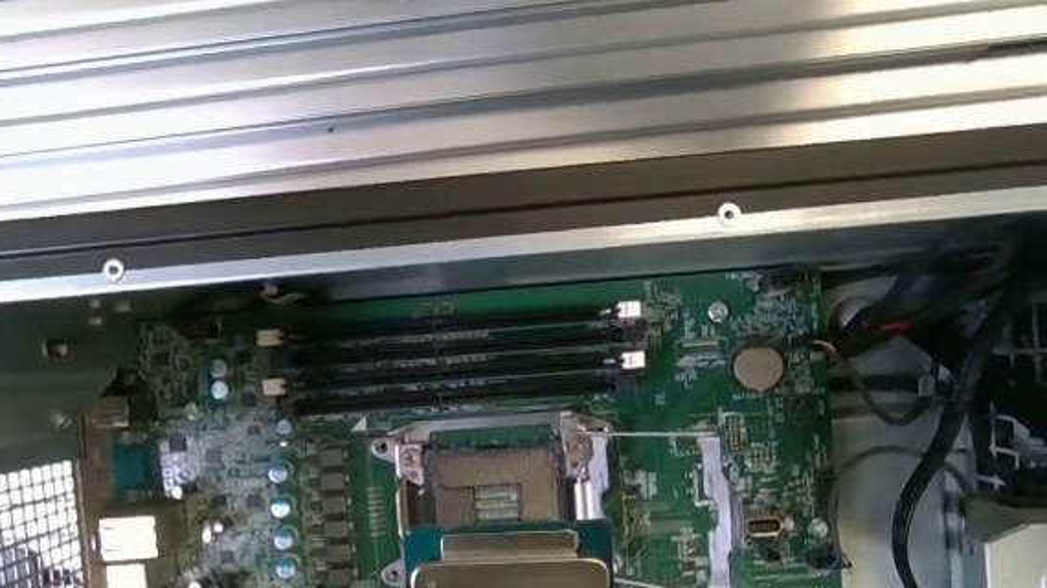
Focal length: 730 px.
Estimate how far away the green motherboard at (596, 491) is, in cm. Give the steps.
True size ≈ 28.0 cm
Opposite edges: (183, 511), (829, 481)
Size in the image = √((829 - 183)² + (511 - 481)²) = 647 px
Depth = focal length × true size / size in the image = 730 × 28.0 / 647 = 31.6 cm
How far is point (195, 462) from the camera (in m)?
0.32
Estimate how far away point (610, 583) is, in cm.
14.5
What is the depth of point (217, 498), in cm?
31.9
